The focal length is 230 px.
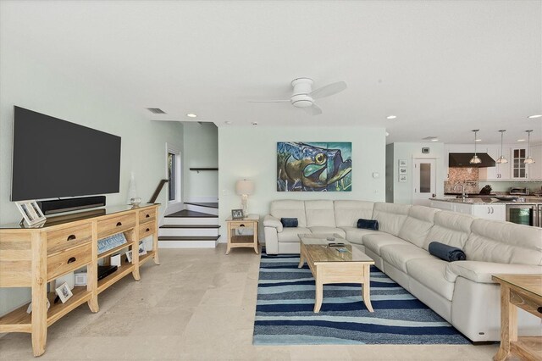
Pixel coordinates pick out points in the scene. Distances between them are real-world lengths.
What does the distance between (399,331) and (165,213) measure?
16.0 feet

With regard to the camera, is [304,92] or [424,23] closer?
[424,23]

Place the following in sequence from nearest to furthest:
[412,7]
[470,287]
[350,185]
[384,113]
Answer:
[412,7] < [470,287] < [384,113] < [350,185]

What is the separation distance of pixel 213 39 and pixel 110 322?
281 cm

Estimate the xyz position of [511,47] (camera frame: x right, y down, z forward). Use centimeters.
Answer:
(216, -119, 210)

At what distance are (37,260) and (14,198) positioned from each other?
0.65m

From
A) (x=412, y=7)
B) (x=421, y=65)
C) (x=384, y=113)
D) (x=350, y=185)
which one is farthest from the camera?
(x=350, y=185)

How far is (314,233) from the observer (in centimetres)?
409

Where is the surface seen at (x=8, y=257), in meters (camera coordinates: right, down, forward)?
(-2.03, 0.59, 1.80)

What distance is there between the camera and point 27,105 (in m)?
2.32

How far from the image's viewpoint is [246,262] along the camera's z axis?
3.96 meters

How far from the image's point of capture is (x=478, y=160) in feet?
20.2

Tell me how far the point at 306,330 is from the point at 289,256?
6.88 ft

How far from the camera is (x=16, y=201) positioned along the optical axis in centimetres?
198

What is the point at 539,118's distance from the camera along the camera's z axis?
4.36m

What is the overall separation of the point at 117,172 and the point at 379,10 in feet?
12.0

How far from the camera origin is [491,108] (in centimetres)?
386

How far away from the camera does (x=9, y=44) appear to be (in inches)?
82.0

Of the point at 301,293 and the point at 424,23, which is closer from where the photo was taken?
the point at 424,23

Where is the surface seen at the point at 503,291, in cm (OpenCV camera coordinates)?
(171, 82, 171)

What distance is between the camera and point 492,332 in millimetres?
1913

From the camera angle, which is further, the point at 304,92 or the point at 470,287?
the point at 304,92

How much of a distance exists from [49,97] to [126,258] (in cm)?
220
